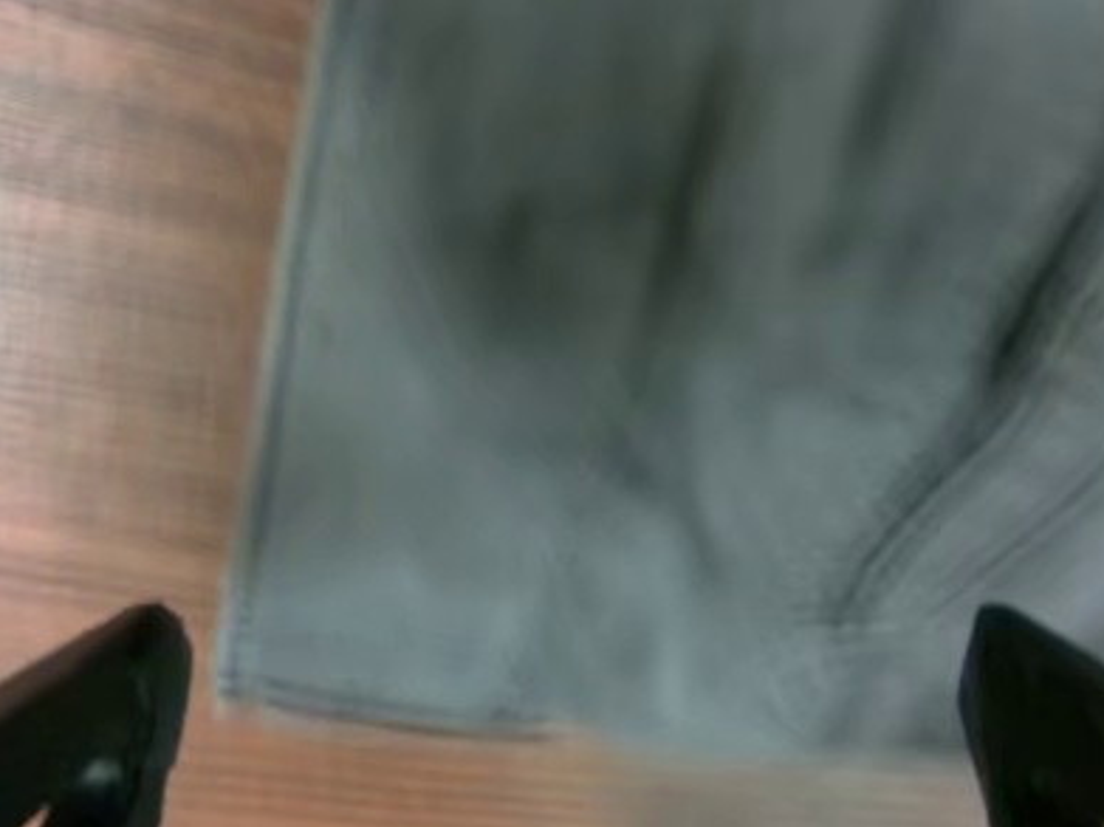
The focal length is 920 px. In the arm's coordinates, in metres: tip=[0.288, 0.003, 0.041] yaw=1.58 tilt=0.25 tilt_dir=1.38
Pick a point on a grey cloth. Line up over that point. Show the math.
Grey cloth: pixel (882, 266)
Spot straight below the gripper: (488, 382)
Gap right in the picture ≈ 0.065 m
Gap up in the picture ≈ 0.012 m
Picture right, in the arm's axes = (cos(yaw), sin(yaw)) = (cos(1.58), sin(1.58)) = (-0.009, 1.000)
Picture up, in the arm's axes = (-sin(yaw), cos(yaw)) = (-1.000, -0.009)
Move = gap right × picture right + gap up × picture up = 0.065 × (-0.009, 1.000) + 0.012 × (-1.000, -0.009) = (-0.013, 0.065) m
Goal = tip + move = (0.288, 0.003) + (-0.013, 0.065) = (0.275, 0.068) m
Length of the move = √((-0.013)² + 0.065²) = 0.066 m
Lined up before moving (within 0.02 m)? 0.066 ≥ 0.02, so no
